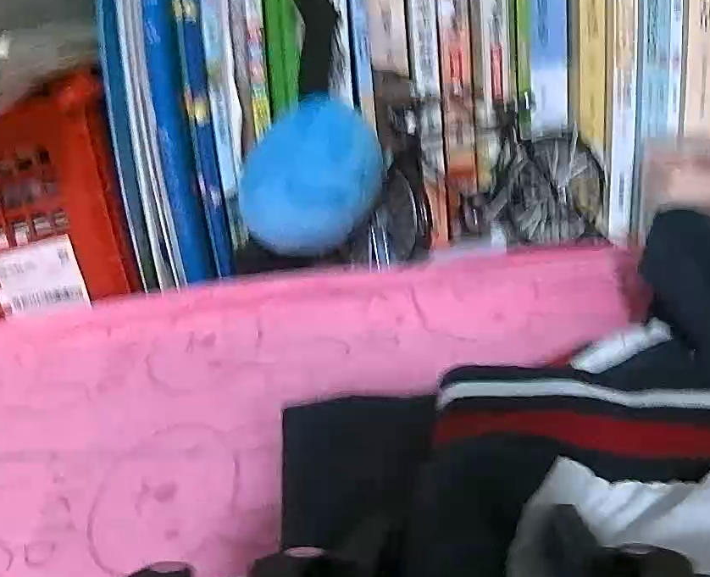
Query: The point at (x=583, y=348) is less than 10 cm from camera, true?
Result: No.
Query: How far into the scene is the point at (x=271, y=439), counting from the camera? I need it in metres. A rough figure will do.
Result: 0.24 m.
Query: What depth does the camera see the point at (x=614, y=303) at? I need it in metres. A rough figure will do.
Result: 0.28 m.
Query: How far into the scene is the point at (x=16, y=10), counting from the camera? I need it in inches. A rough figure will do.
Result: 10 in.
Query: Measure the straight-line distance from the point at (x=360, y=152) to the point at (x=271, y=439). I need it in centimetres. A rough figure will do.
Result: 14 cm.
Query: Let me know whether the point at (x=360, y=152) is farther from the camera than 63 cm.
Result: No.
